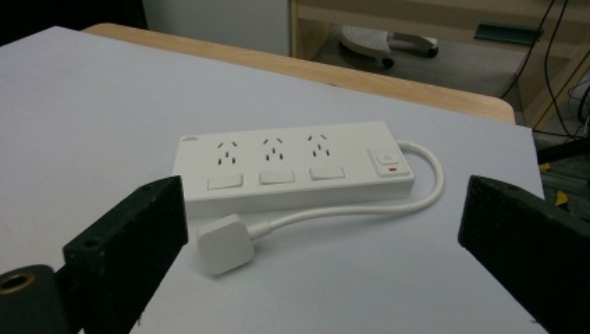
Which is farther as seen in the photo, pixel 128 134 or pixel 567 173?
pixel 567 173

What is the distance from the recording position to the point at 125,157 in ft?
1.037

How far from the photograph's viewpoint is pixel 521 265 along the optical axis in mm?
75

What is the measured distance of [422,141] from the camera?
0.333m

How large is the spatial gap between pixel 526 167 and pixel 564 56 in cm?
121.3

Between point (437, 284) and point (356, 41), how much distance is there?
1745 millimetres

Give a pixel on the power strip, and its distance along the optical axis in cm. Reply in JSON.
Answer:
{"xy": [292, 163], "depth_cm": 27.4}

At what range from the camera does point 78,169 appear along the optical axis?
30.4cm

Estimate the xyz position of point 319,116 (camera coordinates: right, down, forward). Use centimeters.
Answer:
(3.0, -6.1, 36.7)

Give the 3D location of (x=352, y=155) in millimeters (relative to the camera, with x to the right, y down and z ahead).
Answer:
(54, -11, 281)

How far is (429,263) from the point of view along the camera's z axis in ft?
0.755

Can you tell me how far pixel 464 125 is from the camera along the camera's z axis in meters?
0.352

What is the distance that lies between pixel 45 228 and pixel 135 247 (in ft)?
0.841

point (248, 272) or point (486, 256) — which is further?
point (248, 272)

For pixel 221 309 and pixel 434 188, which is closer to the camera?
pixel 221 309

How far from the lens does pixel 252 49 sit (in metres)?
1.613

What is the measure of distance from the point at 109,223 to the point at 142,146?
292 millimetres

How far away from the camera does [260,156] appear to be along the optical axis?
281 millimetres
